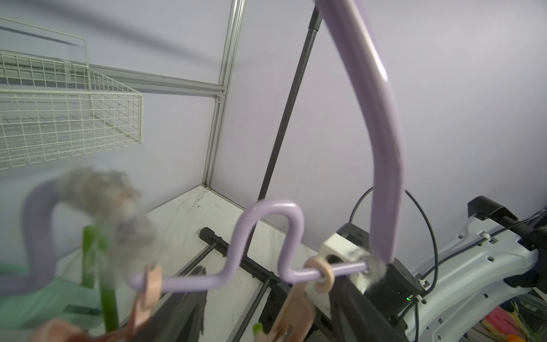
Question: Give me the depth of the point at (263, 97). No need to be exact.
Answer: 70 centimetres or so.

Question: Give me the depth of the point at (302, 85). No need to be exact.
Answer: 64 centimetres or so.

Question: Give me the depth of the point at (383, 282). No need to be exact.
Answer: 20 centimetres or so.

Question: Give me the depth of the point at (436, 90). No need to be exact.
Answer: 51 centimetres or so.

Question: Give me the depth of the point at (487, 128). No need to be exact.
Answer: 49 centimetres or so.

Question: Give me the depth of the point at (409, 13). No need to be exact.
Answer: 49 centimetres or so.

